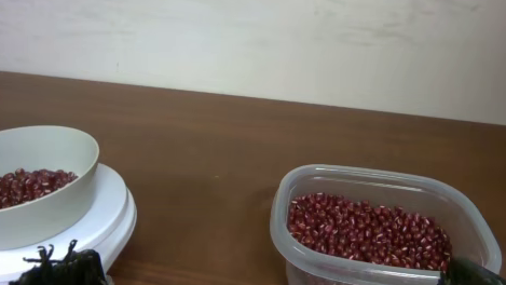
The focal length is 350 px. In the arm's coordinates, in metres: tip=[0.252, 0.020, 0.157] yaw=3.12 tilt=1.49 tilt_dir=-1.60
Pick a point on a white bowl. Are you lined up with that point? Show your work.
White bowl: at (33, 148)
Going straight down, the gripper lands: below the image
Offset right in the image ≈ -0.218 m
Offset up in the image ≈ 0.206 m
Image right, in the arm's axes = (cos(yaw), sin(yaw)) = (cos(3.12), sin(3.12)) = (-1.000, 0.022)
Image up, in the arm's axes = (-sin(yaw), cos(yaw)) = (-0.022, -1.000)
Move = offset right * image right + offset up * image up = -0.218 * (-1.000, 0.022) + 0.206 * (-0.022, -1.000) = (0.213, -0.211) m
Target = tip + move = (0.252, 0.020) + (0.213, -0.211) = (0.465, -0.191) m
Length of the move = sqrt(0.213^2 + (-0.211)^2) = 0.300 m
Lined up (within 0.02 m)? 0.300 >= 0.02, so no
